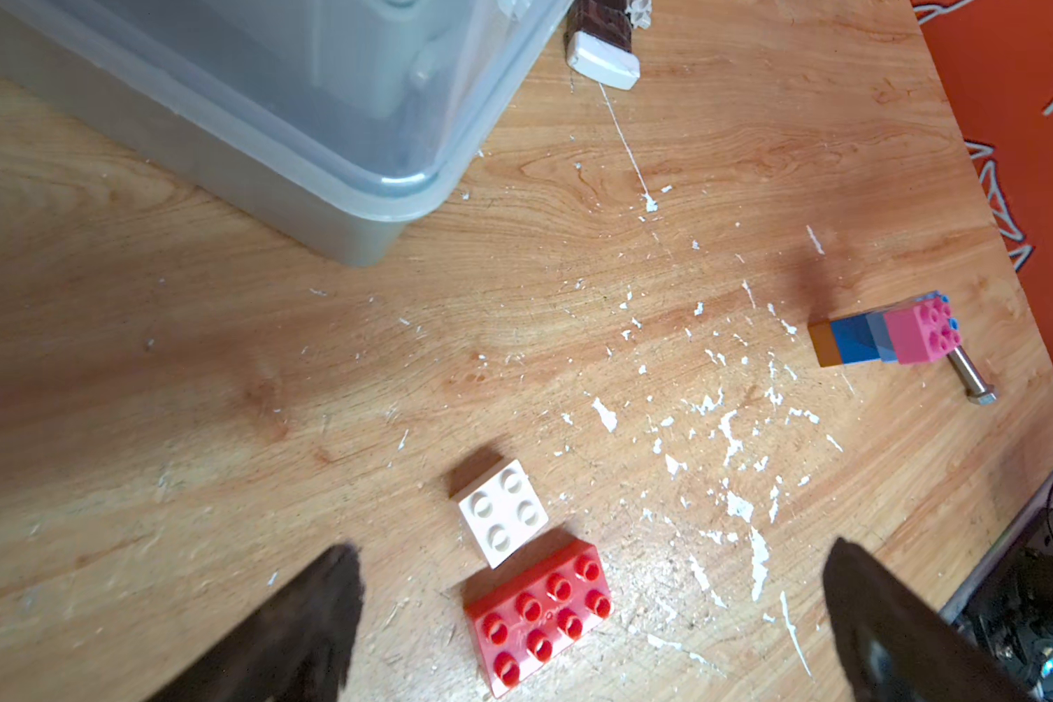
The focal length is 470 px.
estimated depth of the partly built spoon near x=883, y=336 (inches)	12.1
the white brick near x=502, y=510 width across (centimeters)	3.3
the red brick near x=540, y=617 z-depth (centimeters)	21.2
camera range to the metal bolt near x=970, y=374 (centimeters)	45.9
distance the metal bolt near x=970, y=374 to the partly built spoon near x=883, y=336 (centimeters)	24.1
